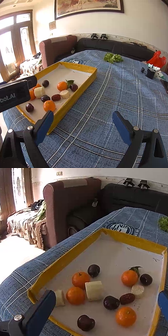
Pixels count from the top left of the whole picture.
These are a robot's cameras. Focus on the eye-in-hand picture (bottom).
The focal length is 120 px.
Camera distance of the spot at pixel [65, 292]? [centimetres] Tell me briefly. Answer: The spot at pixel [65, 292] appears at a camera distance of 24.4 cm.
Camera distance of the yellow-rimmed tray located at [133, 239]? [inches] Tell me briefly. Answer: The distance between the lens and the yellow-rimmed tray located at [133, 239] is 14.1 in.
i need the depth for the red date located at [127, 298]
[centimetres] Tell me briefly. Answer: In camera coordinates, the red date located at [127, 298] has a depth of 20.6 cm.
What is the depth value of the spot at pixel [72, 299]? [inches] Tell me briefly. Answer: The depth of the spot at pixel [72, 299] is 8.2 in.
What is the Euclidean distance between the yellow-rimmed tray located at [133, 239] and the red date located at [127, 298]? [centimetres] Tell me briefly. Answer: The yellow-rimmed tray located at [133, 239] and the red date located at [127, 298] are 21.4 cm apart.
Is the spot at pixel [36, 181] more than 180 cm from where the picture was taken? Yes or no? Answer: Yes
